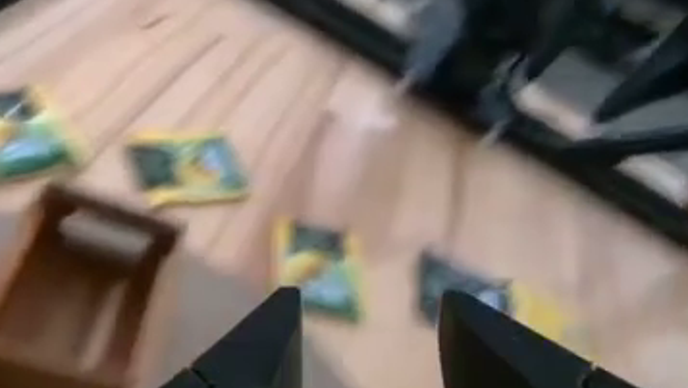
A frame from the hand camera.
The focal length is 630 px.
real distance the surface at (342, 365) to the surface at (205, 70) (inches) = 11
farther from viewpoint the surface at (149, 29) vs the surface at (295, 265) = surface at (149, 29)
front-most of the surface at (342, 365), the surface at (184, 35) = surface at (342, 365)
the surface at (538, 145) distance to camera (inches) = 27
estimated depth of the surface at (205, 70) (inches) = 21
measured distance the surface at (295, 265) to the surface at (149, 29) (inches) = 10
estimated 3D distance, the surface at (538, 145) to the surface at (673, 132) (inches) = 5
